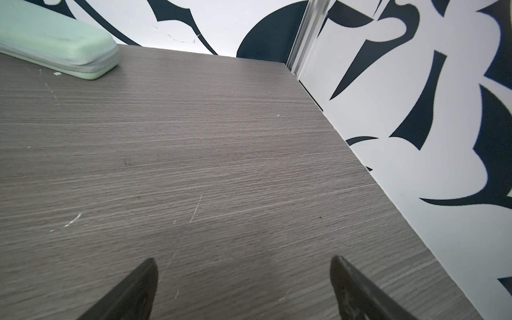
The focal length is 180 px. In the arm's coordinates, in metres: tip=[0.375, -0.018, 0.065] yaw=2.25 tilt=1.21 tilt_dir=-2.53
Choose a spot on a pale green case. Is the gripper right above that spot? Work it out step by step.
Pale green case: pixel (55, 50)
Spot straight below the gripper: (234, 283)
Offset right in the picture ≈ -0.229 m
Offset up in the picture ≈ 0.211 m
Picture right, in the arm's axes = (cos(yaw), sin(yaw)) = (cos(2.25), sin(2.25)) = (-0.628, 0.778)
Picture up, in the arm's axes = (-sin(yaw), cos(yaw)) = (-0.778, -0.628)
Move = offset right · picture right + offset up · picture up = -0.229 · (-0.628, 0.778) + 0.211 · (-0.778, -0.628) = (-0.020, -0.311) m
Target = tip + move = (0.375, -0.018) + (-0.020, -0.311) = (0.355, -0.329) m
Distance to move = √((-0.020)² + (-0.311)²) = 0.312 m
Lined up (within 0.02 m)? 0.312 ≥ 0.02, so no
